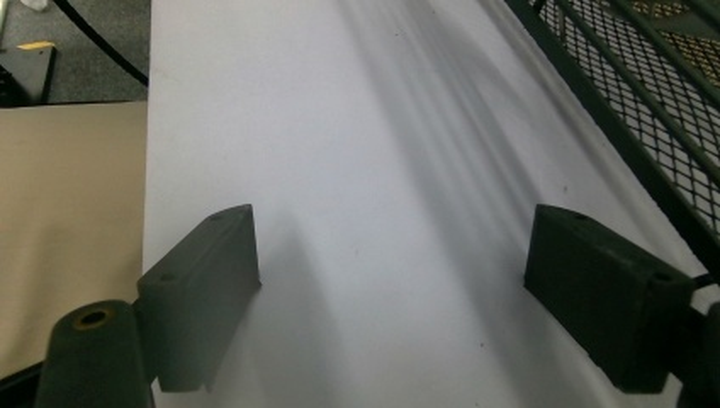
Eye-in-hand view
does point 287,62 exceed 60 millimetres in distance from the camera Answer: Yes.
What's the front-to-back distance from point 396,218 to point 143,55, relative to the camera (mm)? Answer: 1049 millimetres.
Depth check: which is nearer the camera, point 63,226 or point 542,361? Answer: Point 542,361.
Measure the straight-line distance from point 444,63 to point 396,218. Answer in mm. Answer: 72 millimetres.
Give me the depth of point 444,63. Answer in mm. Answer: 146 millimetres.
Find the depth of point 243,123. Answer in mm. Answer: 132 millimetres.
Checking: how far is point 63,226 from point 542,361 (mm)? Answer: 238 millimetres.
